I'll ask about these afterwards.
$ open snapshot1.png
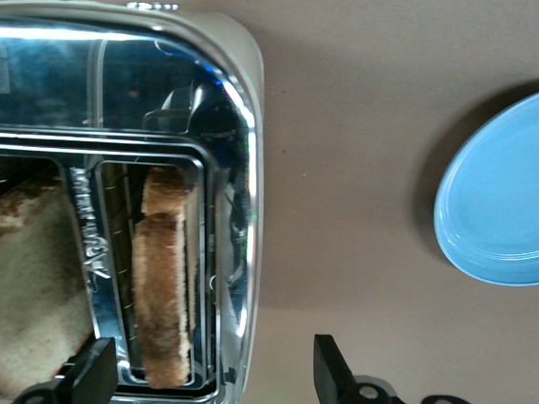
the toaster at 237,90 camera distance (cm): 13.5
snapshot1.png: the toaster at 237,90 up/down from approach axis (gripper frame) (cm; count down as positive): -10.8
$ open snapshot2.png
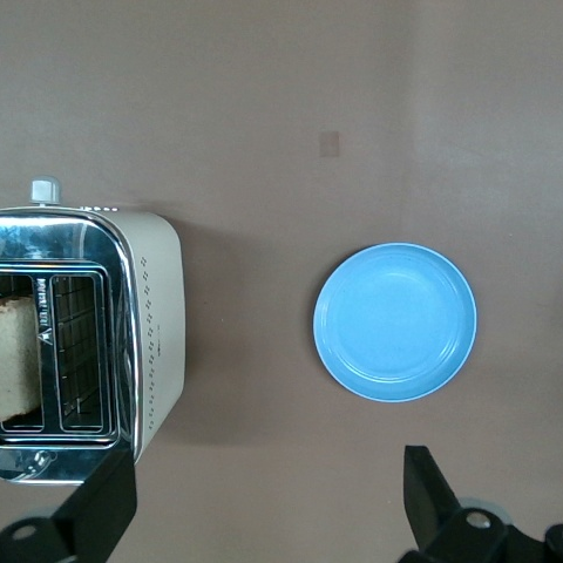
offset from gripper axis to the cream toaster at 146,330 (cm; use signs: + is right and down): (-13.0, -0.2)
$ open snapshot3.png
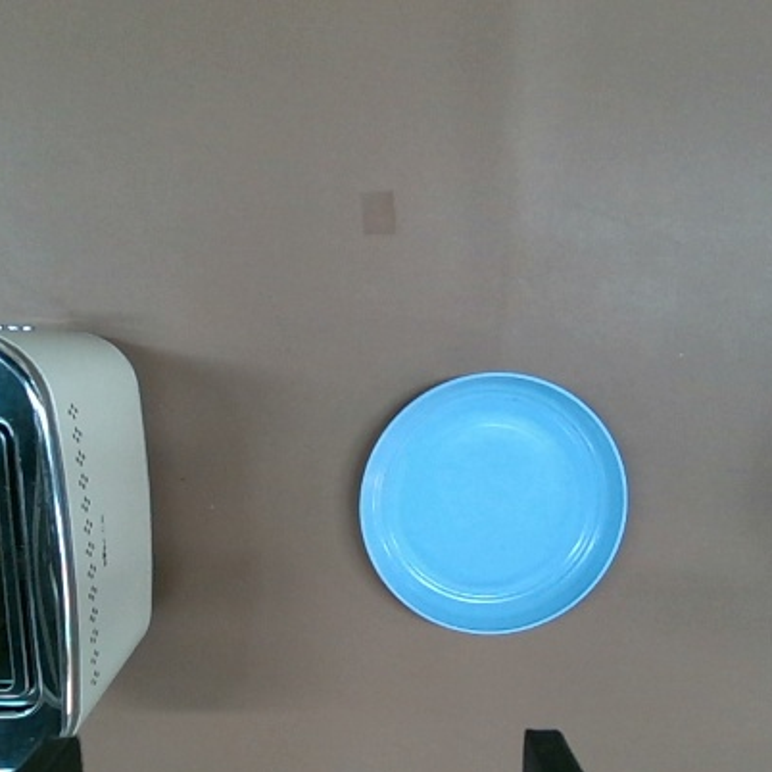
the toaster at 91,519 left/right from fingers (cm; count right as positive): -14.2
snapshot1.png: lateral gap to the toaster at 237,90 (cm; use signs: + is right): 0.9
